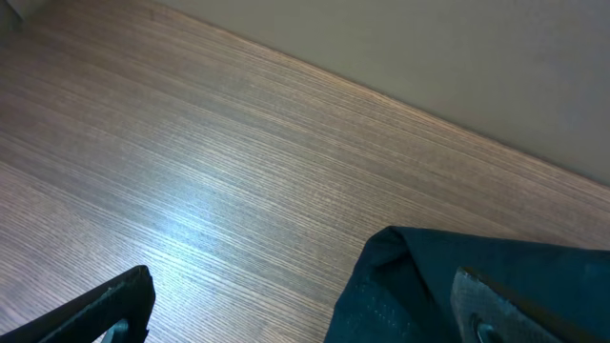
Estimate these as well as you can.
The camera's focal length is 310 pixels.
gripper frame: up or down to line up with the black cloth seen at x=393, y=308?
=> down
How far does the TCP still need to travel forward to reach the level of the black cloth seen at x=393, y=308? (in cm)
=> 9
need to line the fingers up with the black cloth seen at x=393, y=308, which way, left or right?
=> right
